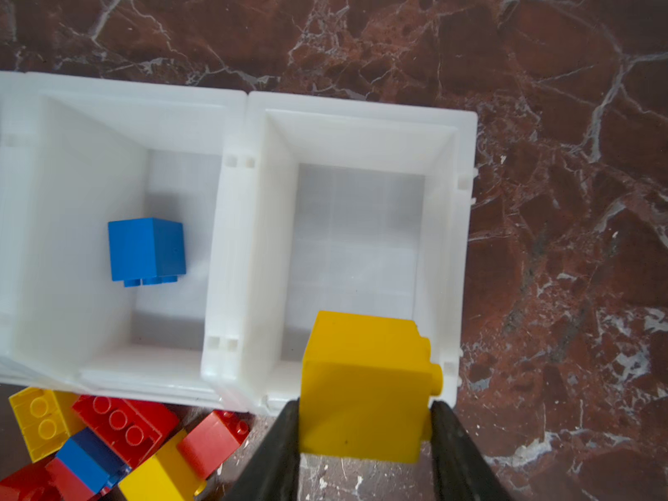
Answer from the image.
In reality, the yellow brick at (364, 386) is 4.2 cm wide.
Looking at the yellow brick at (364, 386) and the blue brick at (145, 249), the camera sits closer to the yellow brick.
